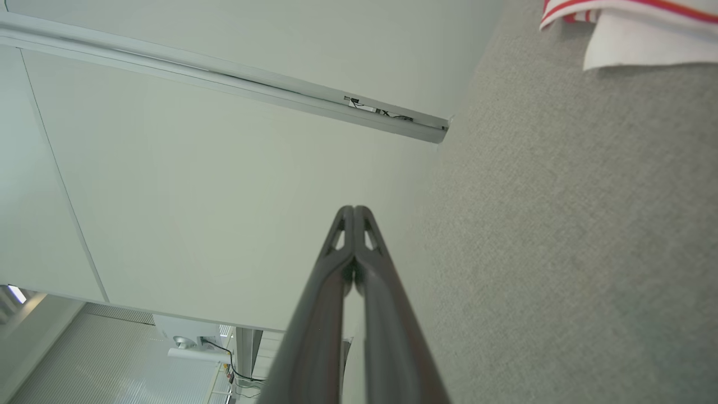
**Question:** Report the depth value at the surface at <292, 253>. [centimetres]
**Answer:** 94.1 cm, roughly.

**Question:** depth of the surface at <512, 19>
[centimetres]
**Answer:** The depth is 28.0 cm.

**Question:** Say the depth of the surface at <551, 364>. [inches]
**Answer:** I'd say 6.2 in.

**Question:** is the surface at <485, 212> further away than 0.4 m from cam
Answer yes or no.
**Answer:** No.

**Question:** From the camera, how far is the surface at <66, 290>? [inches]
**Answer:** Approximately 42.3 in.

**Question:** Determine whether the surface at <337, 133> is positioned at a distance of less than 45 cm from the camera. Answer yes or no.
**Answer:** No.

